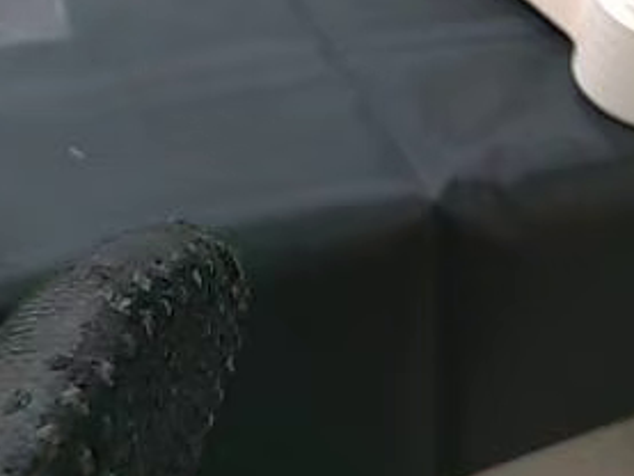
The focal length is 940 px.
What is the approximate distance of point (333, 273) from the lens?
236 mm

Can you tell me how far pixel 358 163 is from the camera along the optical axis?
24.7 cm

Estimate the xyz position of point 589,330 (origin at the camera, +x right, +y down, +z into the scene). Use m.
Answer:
(0.080, 0.028, 0.271)

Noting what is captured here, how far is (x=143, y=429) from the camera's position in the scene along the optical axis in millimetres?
79

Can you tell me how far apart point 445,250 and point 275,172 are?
48 millimetres

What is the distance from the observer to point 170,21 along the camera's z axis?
28.7 cm

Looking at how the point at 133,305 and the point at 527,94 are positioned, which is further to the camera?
the point at 527,94

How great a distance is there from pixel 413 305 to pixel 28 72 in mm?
121

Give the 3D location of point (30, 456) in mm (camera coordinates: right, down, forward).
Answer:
(-18, 14, 66)

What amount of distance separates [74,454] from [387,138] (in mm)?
193

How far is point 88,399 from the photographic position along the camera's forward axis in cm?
7.1

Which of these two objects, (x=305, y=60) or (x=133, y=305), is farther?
(x=305, y=60)

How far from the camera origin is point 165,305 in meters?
0.085

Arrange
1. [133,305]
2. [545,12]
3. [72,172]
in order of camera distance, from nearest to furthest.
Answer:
1. [133,305]
2. [72,172]
3. [545,12]

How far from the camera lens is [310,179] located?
241 millimetres

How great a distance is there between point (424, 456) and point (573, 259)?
0.072m

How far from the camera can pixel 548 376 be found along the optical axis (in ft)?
0.903

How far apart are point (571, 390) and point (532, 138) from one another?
0.080 m

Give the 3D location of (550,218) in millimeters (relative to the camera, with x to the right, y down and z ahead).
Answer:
(63, -5, 247)

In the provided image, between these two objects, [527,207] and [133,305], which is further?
[527,207]

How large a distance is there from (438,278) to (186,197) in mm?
68

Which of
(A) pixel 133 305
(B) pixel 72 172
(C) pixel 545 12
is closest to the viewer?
(A) pixel 133 305

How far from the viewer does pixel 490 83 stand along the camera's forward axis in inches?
10.84
